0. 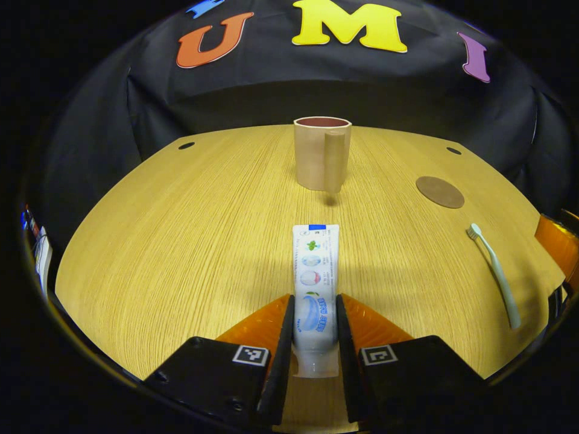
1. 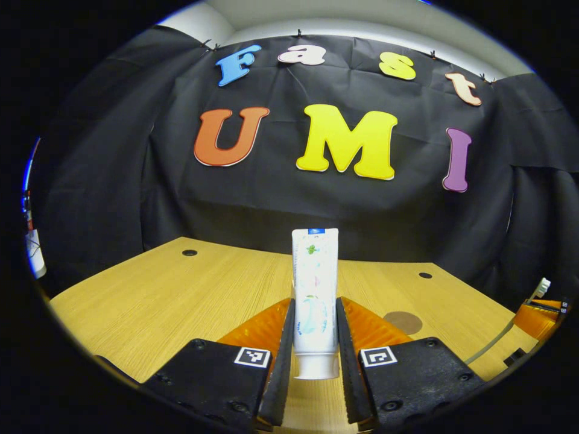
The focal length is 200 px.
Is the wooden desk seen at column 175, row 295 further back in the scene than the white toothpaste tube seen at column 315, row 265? Yes.
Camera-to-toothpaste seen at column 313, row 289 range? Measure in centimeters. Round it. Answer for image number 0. The depth is 12 centimeters.
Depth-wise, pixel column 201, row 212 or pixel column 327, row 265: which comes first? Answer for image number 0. It looks like pixel column 327, row 265 is nearer.
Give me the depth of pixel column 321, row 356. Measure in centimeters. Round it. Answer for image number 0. Its depth is about 9 centimeters.
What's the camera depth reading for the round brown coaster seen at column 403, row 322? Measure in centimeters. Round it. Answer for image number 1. About 27 centimeters from the camera.
